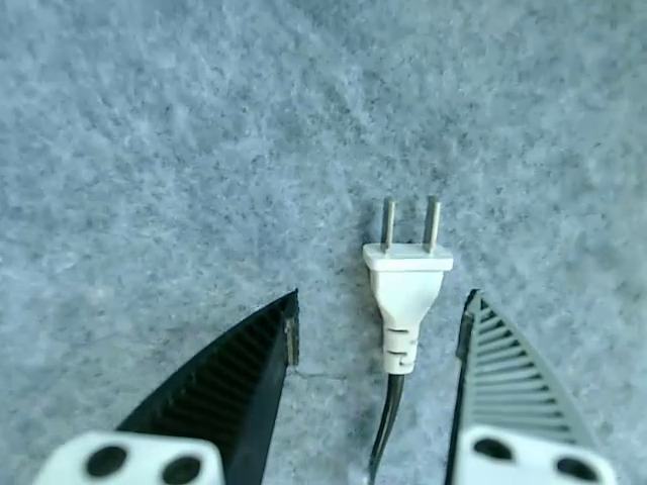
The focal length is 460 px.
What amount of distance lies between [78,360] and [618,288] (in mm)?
166

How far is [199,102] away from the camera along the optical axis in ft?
0.381

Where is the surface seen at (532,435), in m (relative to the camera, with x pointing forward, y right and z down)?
(0.078, 0.036, 0.033)

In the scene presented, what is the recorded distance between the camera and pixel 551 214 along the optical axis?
0.137m

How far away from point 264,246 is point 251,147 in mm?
27

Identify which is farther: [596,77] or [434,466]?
[434,466]

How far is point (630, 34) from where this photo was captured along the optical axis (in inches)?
4.97

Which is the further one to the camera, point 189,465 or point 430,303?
point 430,303

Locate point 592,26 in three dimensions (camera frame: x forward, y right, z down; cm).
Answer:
(12.4, 7.4, -5.9)

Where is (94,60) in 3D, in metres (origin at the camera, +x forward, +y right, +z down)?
(0.111, -0.055, -0.044)

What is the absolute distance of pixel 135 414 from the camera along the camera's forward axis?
83 mm

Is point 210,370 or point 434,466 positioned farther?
point 434,466

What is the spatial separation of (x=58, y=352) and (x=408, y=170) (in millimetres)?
111

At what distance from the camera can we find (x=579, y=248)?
0.463ft

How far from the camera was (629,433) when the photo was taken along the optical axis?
0.164m

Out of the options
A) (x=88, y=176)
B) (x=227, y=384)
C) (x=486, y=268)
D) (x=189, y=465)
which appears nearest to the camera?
(x=189, y=465)

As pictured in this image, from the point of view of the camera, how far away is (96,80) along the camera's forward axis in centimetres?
11.2

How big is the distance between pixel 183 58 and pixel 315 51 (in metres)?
0.033

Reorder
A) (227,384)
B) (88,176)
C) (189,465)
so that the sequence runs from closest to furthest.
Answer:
(189,465) → (227,384) → (88,176)

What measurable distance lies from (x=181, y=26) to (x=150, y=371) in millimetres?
94

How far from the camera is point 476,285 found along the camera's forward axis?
14.0cm

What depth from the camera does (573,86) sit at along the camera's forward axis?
128 mm

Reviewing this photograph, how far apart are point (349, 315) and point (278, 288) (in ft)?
0.076
